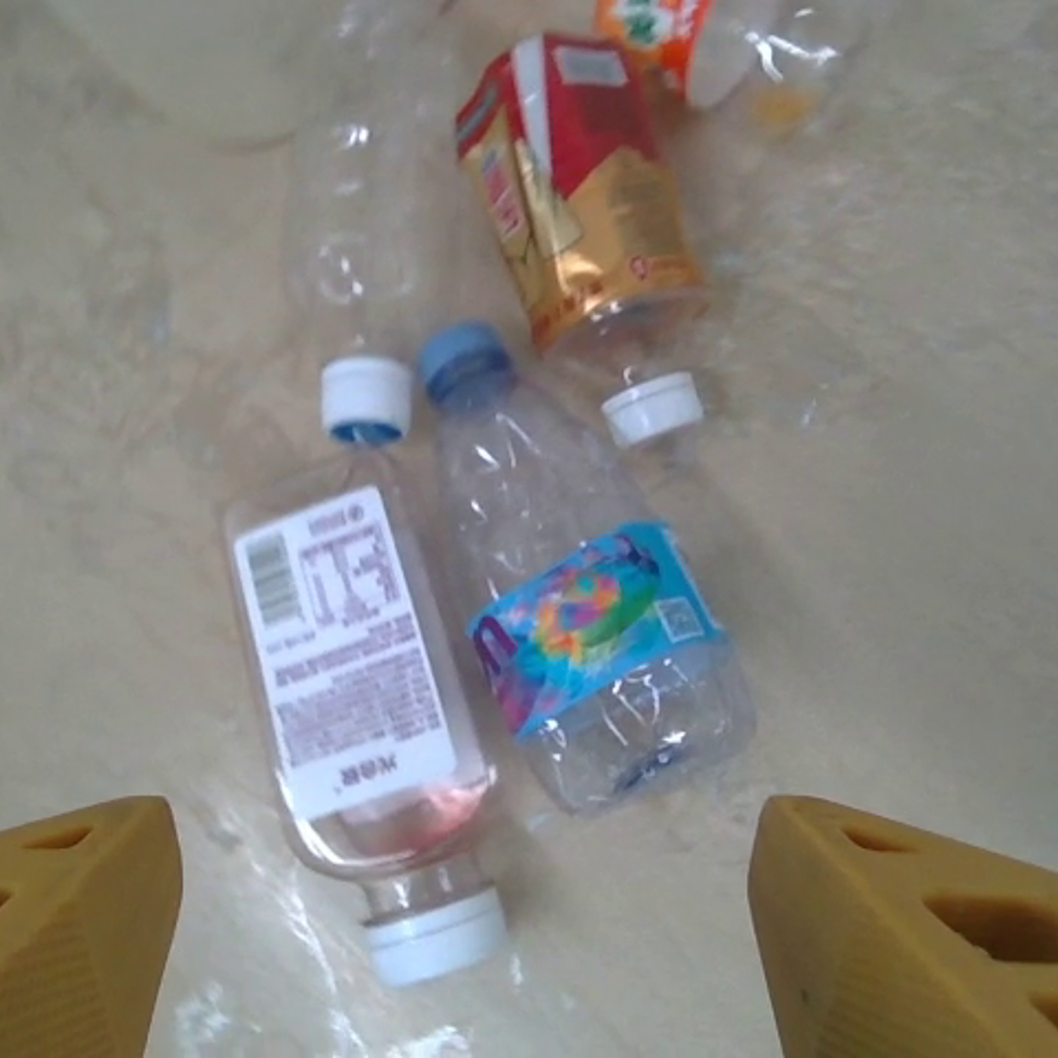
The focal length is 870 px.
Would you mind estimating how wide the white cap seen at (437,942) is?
1.7 cm
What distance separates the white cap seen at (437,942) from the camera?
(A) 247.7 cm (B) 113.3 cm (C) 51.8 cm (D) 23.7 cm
(D) 23.7 cm
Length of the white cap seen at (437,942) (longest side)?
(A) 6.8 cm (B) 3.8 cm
(B) 3.8 cm
